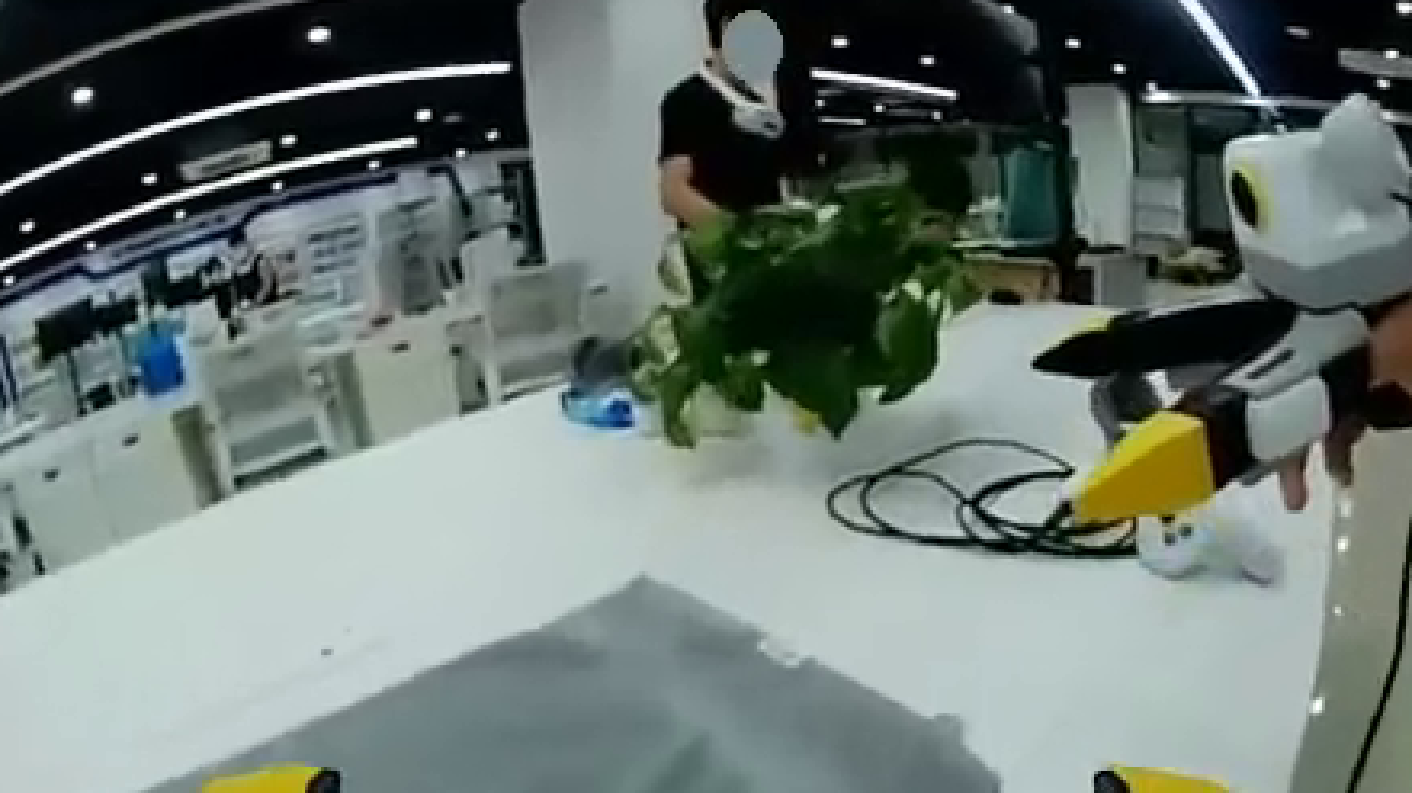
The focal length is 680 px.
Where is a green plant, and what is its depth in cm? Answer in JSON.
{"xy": [819, 306], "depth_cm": 64.1}
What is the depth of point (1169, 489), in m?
0.182
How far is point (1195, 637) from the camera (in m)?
0.396
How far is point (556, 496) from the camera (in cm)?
74.3
